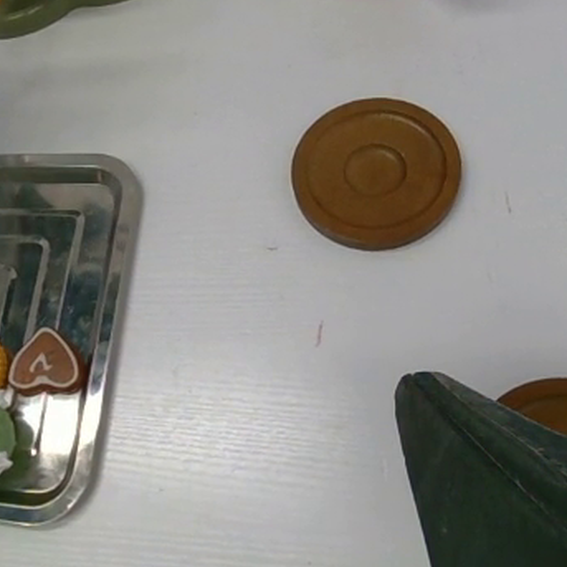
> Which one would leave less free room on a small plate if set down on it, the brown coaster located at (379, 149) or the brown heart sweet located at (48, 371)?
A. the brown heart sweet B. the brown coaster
B.
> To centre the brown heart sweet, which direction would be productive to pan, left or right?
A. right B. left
B.
